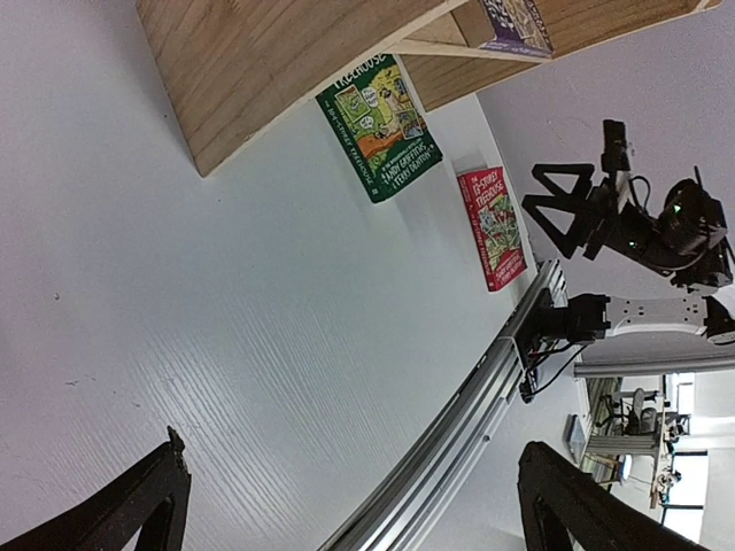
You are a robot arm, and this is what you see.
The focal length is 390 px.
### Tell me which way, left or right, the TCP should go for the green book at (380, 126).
Right

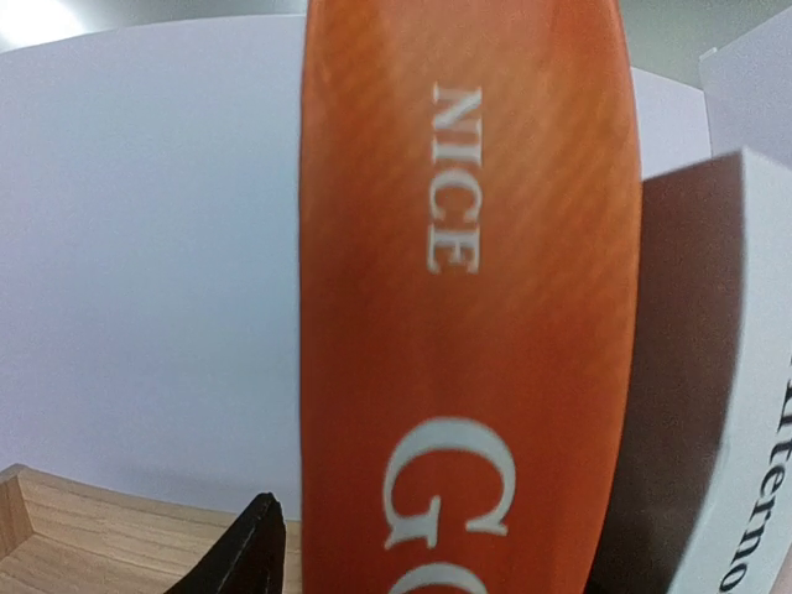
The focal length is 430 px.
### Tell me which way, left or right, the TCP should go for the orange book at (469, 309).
Right

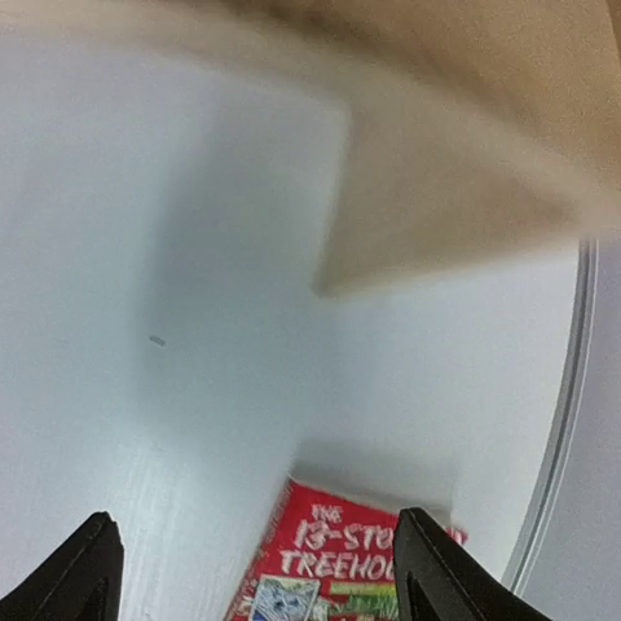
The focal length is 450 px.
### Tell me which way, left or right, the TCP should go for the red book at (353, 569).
Right

